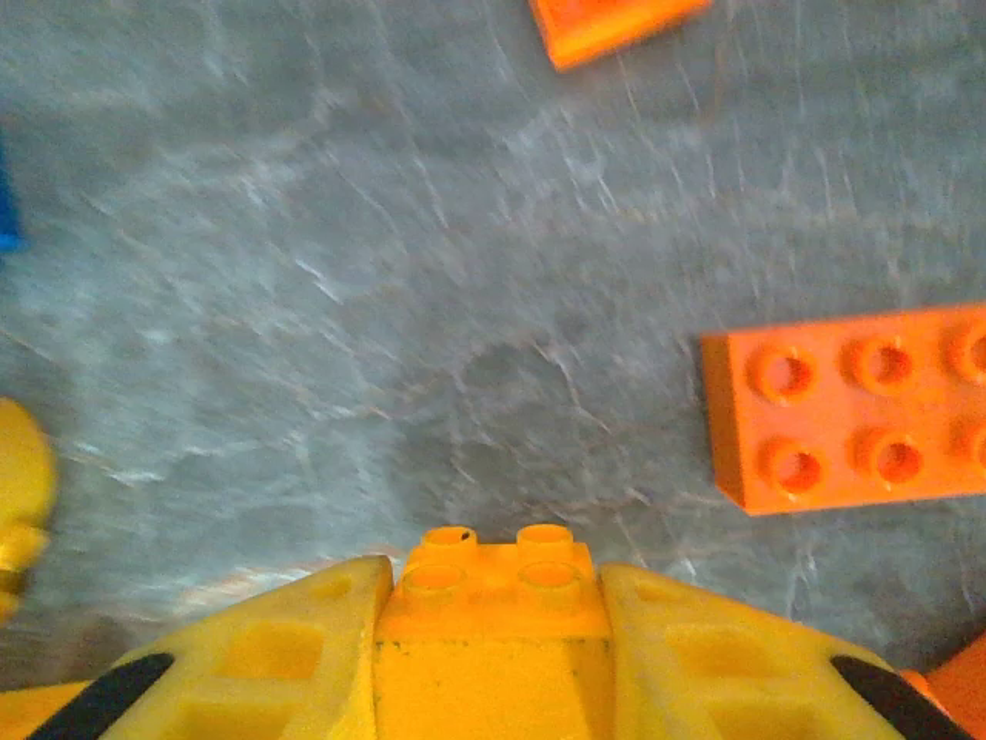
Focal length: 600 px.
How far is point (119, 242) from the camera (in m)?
0.13
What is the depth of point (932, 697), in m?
0.11
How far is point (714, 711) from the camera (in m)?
0.06
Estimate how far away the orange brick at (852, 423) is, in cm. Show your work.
Real span ~ 3.1 cm
Opposite edges: (841, 319), (861, 504)
Span in the image = sqrt((861 - 841)**2 + (504 - 319)**2) = 186 px
Distance from the camera = focal length * real span / span in the image = 600 * 3.1 / 186 = 10.0 cm
